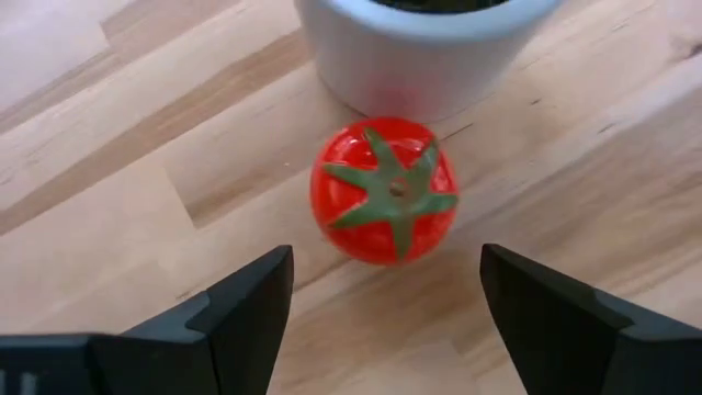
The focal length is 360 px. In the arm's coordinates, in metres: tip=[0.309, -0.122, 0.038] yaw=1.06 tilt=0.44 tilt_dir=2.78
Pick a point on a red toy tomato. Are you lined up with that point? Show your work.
Red toy tomato: at (384, 184)
Where the gripper would land: (391, 255)
Error right in the picture ≈ -0.002 m
Error up in the picture ≈ 0.023 m
Picture right, in the arm's axes = (cos(yaw), sin(yaw)) = (cos(1.06), sin(1.06)) = (0.489, 0.872)
Picture up, in the arm's axes = (-sin(yaw), cos(yaw)) = (-0.872, 0.489)
Move = error right × picture right + error up × picture up = -0.002 × (0.489, 0.872) + 0.023 × (-0.872, 0.489) = (-0.021, 0.010) m
Goal = tip + move = (0.309, -0.122) + (-0.021, 0.010) = (0.288, -0.112) m
Length of the move = √((-0.021)² + 0.010²) = 0.023 m
Lined up (within 0.02 m)? 0.023 ≥ 0.02, so no
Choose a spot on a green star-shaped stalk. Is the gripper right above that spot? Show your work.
Green star-shaped stalk: at (403, 199)
Where the gripper would land: (391, 255)
Error right in the picture ≈ 0.004 m
Error up in the picture ≈ 0.018 m
Picture right, in the arm's axes = (cos(yaw), sin(yaw)) = (cos(1.06), sin(1.06)) = (0.489, 0.872)
Picture up, in the arm's axes = (-sin(yaw), cos(yaw)) = (-0.872, 0.489)
Move = error right × picture right + error up × picture up = 0.004 × (0.489, 0.872) + 0.018 × (-0.872, 0.489) = (-0.014, 0.012) m
Goal = tip + move = (0.309, -0.122) + (-0.014, 0.012) = (0.295, -0.110) m
Length of the move = √((-0.014)² + 0.012²) = 0.018 m
Lined up (within 0.02 m)? 0.018 < 0.02, so yes
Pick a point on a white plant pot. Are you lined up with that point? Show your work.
White plant pot: at (410, 65)
Where the gripper would land: (391, 255)
Error right in the picture ≈ 0.006 m
Error up in the picture ≈ 0.057 m
Picture right, in the arm's axes = (cos(yaw), sin(yaw)) = (cos(1.06), sin(1.06)) = (0.489, 0.872)
Picture up, in the arm's axes = (-sin(yaw), cos(yaw)) = (-0.872, 0.489)
Move = error right × picture right + error up × picture up = 0.006 × (0.489, 0.872) + 0.057 × (-0.872, 0.489) = (-0.047, 0.033) m
Goal = tip + move = (0.309, -0.122) + (-0.047, 0.033) = (0.262, -0.089) m
Length of the move = √((-0.047)² + 0.033²) = 0.057 m
Lined up (within 0.02 m)? 0.057 ≥ 0.02, so no
